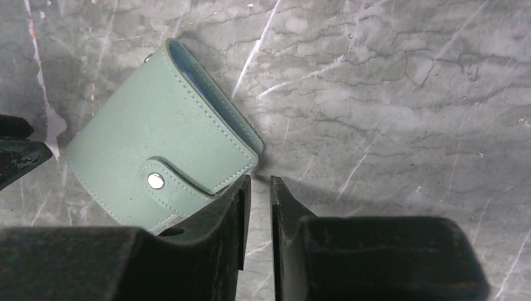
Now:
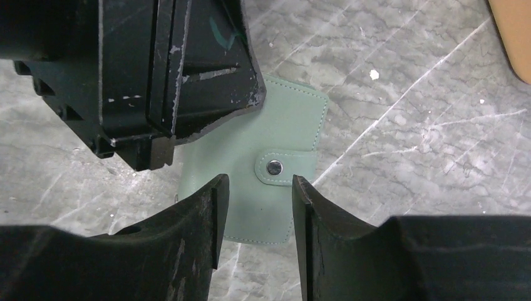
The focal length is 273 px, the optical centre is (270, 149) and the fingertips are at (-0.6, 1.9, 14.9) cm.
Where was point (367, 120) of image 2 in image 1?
[243, 45]
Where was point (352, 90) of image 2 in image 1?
[206, 12]
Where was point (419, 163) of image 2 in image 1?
[358, 81]
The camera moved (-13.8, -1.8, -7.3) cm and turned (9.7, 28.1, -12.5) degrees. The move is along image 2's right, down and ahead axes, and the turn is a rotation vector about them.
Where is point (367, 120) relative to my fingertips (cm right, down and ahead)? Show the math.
Same point in image 1: (243, 45)
Lens distortion: small
With the camera's turn undone = (243, 45) rotated by (-9.7, -28.1, 12.5) degrees = (118, 64)
Parallax in x = 118 - 367 = -249 px
Pixels from centre = 118 - 270 = -152 px
Depth = (focal length * move right - pixels from centre * move ahead) / parallax = (273 * (-13.8) - (-152) * (-7.3)) / (-249) = (-3767.4 - 1109.6) / (-249) = -4877 / (-249) = 19.6 cm
Right of the camera = (x - centre x) * depth / focal length = (367 - 270) * 19.6 / 273 = 7.0 cm
Down from the camera = (y - centre y) * depth / focal length = (120 - 149) * 19.6 / 273 = -2.1 cm
Offset = (right, down, depth) - fingertips = (7.0, -2.1, 19.6) - (-0.6, 1.9, 14.9) = (7.6, -4.0, 4.7) cm
Between the fingers? no
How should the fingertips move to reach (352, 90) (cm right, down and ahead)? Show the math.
Same point in image 1: (206, 12)
Lens distortion: small
With the camera's turn undone = (206, 12) rotated by (-9.7, -28.1, 12.5) degrees = (82, 13)
Parallax in x = 82 - 352 = -270 px
Pixels from centre = 82 - 270 = -188 px
Depth = (focal length * move right - pixels from centre * move ahead) / parallax = (273 * (-13.8) - (-188) * (-7.3)) / (-270) = (-3767.4 - 1372.4) / (-270) = -5139.8 / (-270) = 19.0 cm
Right of the camera = (x - centre x) * depth / focal length = (352 - 270) * 19.0 / 273 = 5.7 cm
Down from the camera = (y - centre y) * depth / focal length = (90 - 149) * 19.0 / 273 = -4.1 cm
Offset = (right, down, depth) - fingertips = (5.7, -4.1, 19.0) - (-0.6, 1.9, 14.9) = (6.3, -6.0, 4.1) cm
Between the fingers? no
